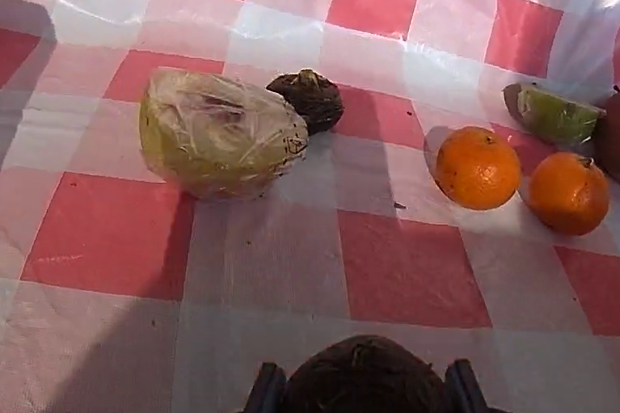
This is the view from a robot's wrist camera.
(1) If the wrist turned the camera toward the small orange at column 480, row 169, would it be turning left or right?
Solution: right
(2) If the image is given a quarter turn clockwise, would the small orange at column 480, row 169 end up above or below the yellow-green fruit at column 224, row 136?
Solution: below
